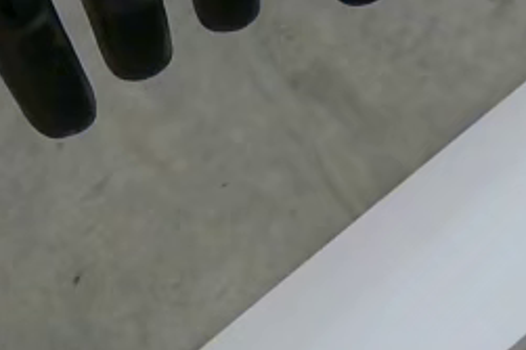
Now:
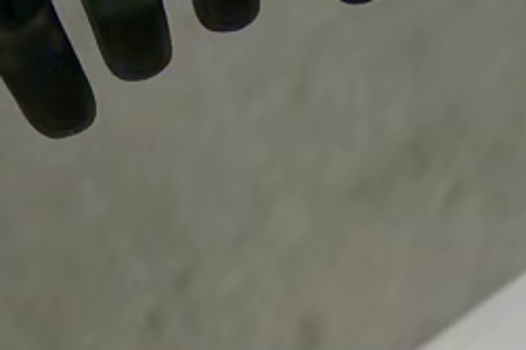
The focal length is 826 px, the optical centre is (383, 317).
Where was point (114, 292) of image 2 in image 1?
out of view
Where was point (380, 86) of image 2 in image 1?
out of view
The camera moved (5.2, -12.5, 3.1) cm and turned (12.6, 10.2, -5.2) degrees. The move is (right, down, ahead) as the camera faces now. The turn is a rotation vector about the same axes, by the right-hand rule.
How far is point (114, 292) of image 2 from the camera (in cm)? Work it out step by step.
Match in image 1: out of view, so can't triangulate
Depth by eye ≈ 63.5 cm
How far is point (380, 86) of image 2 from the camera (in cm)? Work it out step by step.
Match in image 1: out of view, so can't triangulate
Depth by eye ≈ 76.6 cm
